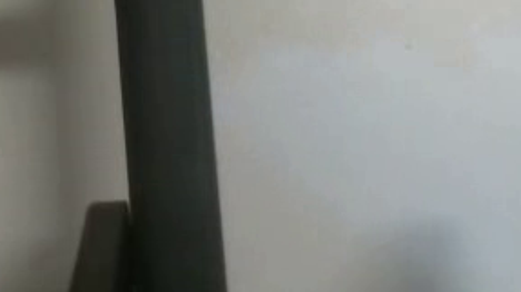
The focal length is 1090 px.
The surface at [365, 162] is 0.0 centimeters above the table.
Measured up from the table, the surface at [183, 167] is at 8.9 centimeters.
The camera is 25.2 centimeters above the table.
